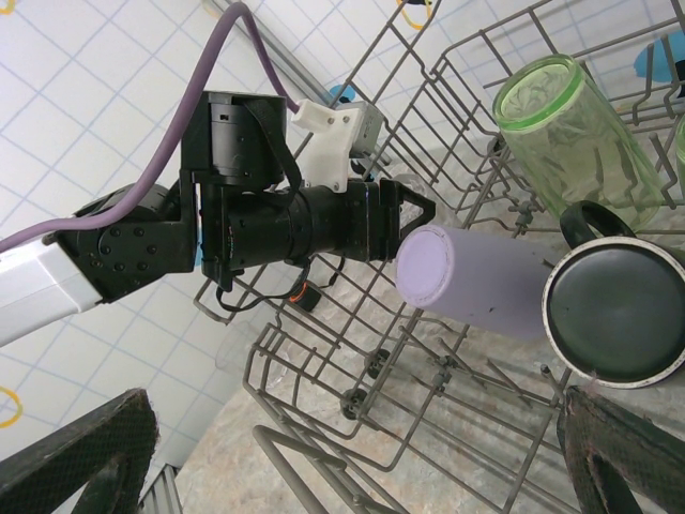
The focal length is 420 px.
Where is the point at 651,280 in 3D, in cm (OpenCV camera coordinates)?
(15.2, 1.1, 20.6)

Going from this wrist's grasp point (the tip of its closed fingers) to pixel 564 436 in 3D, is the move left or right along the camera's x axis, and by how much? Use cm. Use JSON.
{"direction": "right", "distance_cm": 4.6}

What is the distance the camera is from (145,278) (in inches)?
10.91

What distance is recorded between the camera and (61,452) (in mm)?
67

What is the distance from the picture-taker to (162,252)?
272 millimetres

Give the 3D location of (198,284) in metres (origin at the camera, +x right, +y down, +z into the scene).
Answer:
(-0.272, 0.049, 0.767)

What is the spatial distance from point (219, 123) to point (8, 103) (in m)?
0.56

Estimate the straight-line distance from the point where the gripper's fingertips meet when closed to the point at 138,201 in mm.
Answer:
210

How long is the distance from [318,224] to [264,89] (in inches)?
22.59

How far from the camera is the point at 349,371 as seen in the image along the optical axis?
0.55 m

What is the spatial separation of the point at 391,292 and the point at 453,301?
296 mm

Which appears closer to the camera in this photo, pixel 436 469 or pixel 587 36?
pixel 436 469

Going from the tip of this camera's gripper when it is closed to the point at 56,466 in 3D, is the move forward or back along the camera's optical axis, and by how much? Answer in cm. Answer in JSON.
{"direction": "back", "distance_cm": 2.9}

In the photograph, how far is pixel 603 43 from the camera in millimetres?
453

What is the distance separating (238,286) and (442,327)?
1.507ft

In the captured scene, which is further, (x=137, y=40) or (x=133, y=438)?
(x=137, y=40)

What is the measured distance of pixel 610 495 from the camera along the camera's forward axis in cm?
7.9

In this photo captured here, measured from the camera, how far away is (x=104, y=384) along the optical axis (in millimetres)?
703

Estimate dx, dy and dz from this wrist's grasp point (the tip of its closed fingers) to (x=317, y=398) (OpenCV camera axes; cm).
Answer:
(-4.1, 15.5, 46.7)

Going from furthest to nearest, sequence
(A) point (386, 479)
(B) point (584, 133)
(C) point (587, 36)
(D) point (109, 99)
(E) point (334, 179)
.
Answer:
(D) point (109, 99) → (C) point (587, 36) → (A) point (386, 479) → (E) point (334, 179) → (B) point (584, 133)

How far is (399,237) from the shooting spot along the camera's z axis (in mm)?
362

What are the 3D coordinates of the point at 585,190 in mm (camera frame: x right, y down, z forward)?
(176, -50, 305)

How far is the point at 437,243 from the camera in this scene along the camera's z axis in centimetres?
29.2

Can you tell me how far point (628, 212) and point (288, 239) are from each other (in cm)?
26.1

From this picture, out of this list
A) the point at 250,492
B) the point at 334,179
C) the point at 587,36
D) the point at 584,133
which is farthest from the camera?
the point at 250,492

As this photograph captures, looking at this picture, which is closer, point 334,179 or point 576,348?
point 576,348

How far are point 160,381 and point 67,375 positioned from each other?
0.14 meters
